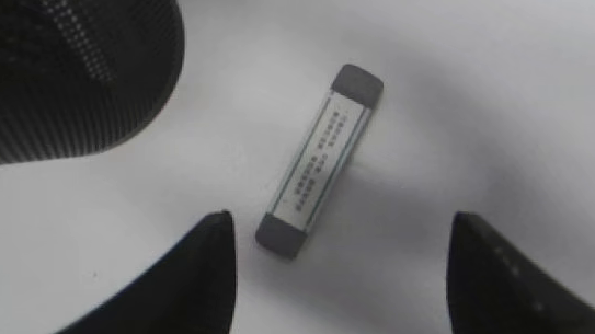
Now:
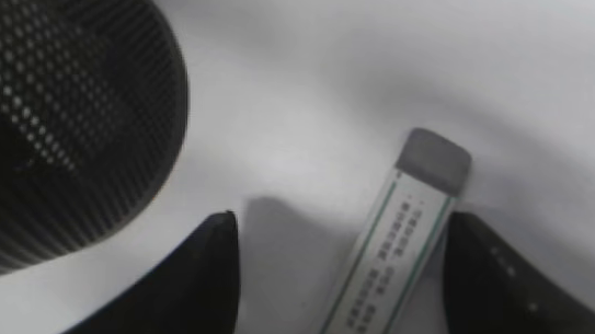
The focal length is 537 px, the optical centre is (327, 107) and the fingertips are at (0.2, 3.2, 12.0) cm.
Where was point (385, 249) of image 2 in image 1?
[322, 142]
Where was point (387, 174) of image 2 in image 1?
[324, 94]
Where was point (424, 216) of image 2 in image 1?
[348, 120]
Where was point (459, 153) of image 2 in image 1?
[375, 81]
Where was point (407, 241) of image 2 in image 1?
[336, 137]
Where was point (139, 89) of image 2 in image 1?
[153, 31]
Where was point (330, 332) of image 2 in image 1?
[284, 198]
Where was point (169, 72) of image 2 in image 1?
[171, 21]
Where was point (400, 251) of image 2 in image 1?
[332, 143]
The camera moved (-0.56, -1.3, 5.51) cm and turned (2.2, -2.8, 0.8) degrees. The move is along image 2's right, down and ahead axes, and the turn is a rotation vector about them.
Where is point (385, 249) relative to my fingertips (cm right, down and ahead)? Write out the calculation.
In image 1: (322, 142)
Lens distortion: small
Without the rotation = (322, 142) rotated by (-2.2, 2.8, -0.8) degrees = (349, 163)
Shift in y = 163 - 249 = -86 px
Pixels from centre = 163 - 107 = 56 px
Depth = (focal length * move down - pixels from centre * move ahead) / shift = (537 * (-1.3) - 56 * 5.51) / (-86) = (-698.1 - 308.56) / (-86) = -1006.66 / (-86) = 11.7 cm
Right of the camera = (x - centre x) * depth / focal length = (385 - 327) * 11.7 / 537 = 1.3 cm
Down from the camera = (y - centre y) * depth / focal length = (249 - 107) * 11.7 / 537 = 3.1 cm
From the fingertips = (right, down, depth) - fingertips = (1.3, 3.1, 11.7) - (0.2, 3.2, 12.0) = (1.1, -0.1, -0.3) cm
Would the fingertips close on that exact spot? yes
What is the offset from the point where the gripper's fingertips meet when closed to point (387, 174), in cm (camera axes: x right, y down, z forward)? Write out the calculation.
In image 1: (324, 94)
Lens distortion: small
Without the rotation = (324, 94) rotated by (-2.2, 2.8, -0.8) degrees = (350, 114)
Shift in y = 114 - 174 = -60 px
Pixels from centre = 114 - 107 = 7 px
Depth = (focal length * move down - pixels from centre * move ahead) / shift = (537 * (-1.3) - 7 * 5.51) / (-60) = (-698.1 - 38.57) / (-60) = -736.67 / (-60) = 12.3 cm
Right of the camera = (x - centre x) * depth / focal length = (387 - 327) * 12.3 / 537 = 1.4 cm
Down from the camera = (y - centre y) * depth / focal length = (174 - 107) * 12.3 / 537 = 1.5 cm
From the fingertips = (right, down, depth) - fingertips = (1.4, 1.5, 12.3) - (0.2, 3.2, 12.0) = (1.2, -1.7, 0.3) cm
Would the fingertips close on that exact spot? maybe
